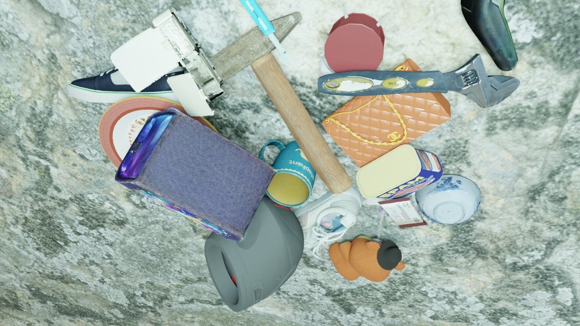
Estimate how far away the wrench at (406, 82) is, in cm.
58.3
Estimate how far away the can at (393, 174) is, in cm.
70.0
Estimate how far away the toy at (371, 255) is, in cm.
87.4
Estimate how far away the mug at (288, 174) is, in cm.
74.0
